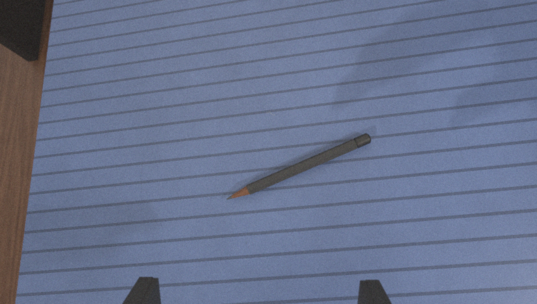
[request] hmm, the pencil at <303, 166>... left of my hand or right?
[reply] right
[request] fingers to point <462, 169> how far
Report lengths in metres. Leave out the unit.
[reply] 0.162
[request] how far away is the pencil at <303, 166> from the camera in this shot
Report lengths in metres. Leave out the unit.
[reply] 0.232
[request] Is point <150, 30> located at the right of the gripper, in this picture? Write 1 for yes and 0 for no.
[reply] 0
[request] How far should I advance the hand so its fingertips are level with point <150, 30>? Report lengths in metres. Leave out the unit.
[reply] 0.196
